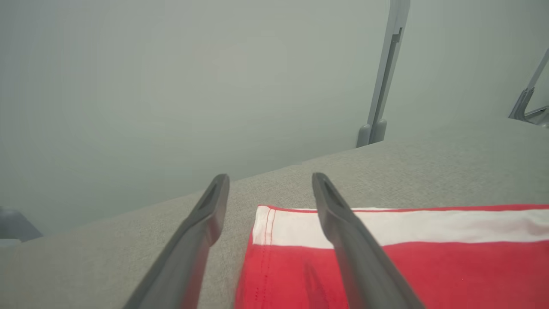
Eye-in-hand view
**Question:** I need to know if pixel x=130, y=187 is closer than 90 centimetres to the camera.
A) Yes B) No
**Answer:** A

